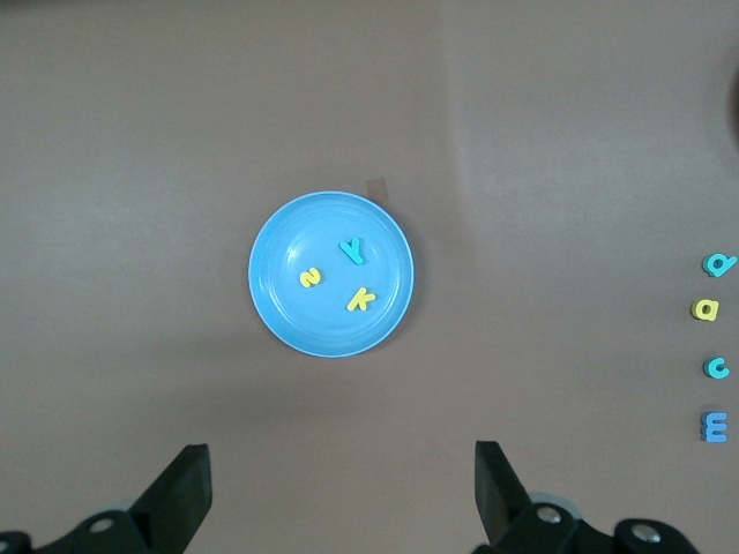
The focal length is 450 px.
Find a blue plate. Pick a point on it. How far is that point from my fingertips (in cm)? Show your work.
Where the fingertips would meet: at (345, 451), depth ≈ 16.4 cm
Blue plate: at (308, 316), depth ≈ 55.6 cm
Forward = object depth − fingertip depth = 55.6 − 16.4 = 39.2 cm
Right of the fingertips ≈ -6.9 cm
Down from the fingertips ≈ -1.9 cm
Distance = √(forward² + right² + down²) = √(39.2² + (-6.9)² + (-1.9)²) = 39.8 cm
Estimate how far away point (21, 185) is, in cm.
57.2
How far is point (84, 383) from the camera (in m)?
0.585
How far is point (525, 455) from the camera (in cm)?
55.8
